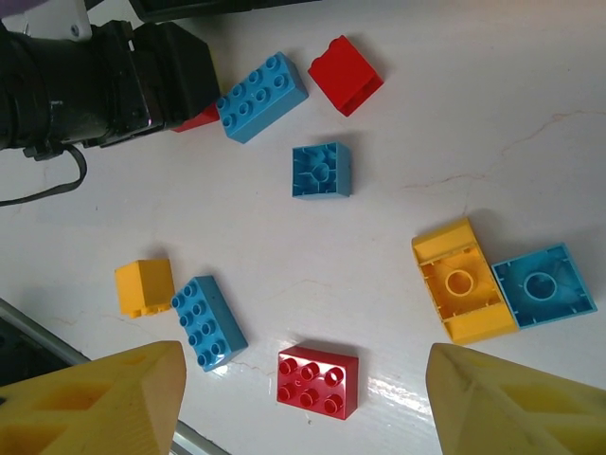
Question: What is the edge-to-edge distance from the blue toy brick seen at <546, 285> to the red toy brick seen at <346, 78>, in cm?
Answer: 12.4

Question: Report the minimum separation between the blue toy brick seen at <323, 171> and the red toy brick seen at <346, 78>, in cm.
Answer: 2.1

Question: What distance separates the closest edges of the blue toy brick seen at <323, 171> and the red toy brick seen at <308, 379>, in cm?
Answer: 9.5

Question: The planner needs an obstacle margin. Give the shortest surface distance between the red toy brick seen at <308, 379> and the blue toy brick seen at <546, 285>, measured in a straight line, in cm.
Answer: 9.1

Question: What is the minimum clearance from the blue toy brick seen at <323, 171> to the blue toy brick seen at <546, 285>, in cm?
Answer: 8.9

